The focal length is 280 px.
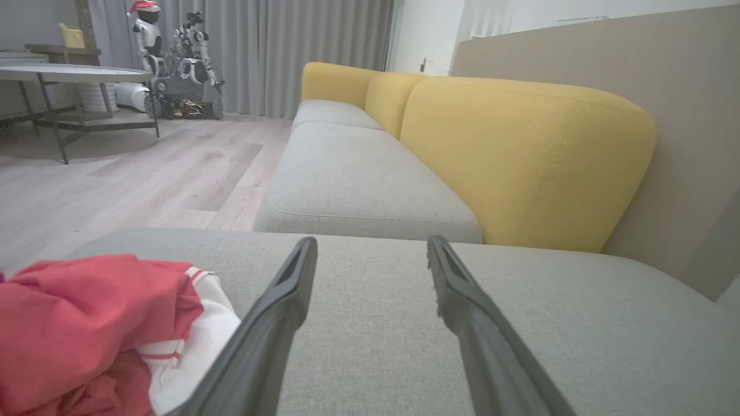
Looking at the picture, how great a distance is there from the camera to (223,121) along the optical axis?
285.1 centimetres

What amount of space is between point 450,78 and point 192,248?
4.048 ft

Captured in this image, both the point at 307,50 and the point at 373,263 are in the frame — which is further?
the point at 307,50

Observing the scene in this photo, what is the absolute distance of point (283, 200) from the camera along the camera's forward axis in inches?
25.34

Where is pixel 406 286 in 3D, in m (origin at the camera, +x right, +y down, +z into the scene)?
(0.048, 0.086, 0.369)

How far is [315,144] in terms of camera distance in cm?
103.0

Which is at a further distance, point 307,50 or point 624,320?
point 307,50

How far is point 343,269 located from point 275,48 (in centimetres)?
356.6

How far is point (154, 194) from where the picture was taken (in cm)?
128.3

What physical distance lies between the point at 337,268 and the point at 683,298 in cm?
59.0

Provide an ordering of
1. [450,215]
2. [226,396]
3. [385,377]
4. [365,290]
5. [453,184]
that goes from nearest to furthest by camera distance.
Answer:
1. [226,396]
2. [385,377]
3. [365,290]
4. [450,215]
5. [453,184]

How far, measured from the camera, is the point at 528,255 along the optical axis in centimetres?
51.9

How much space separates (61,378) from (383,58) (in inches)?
150.90

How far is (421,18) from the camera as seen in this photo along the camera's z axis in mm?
2259

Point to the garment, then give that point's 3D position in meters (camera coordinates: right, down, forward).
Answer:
(87, 324), at (-0.170, 0.063, 0.162)

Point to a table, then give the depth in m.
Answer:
(69,74), 1.311 m

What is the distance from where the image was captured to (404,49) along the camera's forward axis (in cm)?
268.5

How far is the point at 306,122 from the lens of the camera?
5.171 ft

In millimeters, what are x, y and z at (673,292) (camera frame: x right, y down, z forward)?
(534, 127, 470)
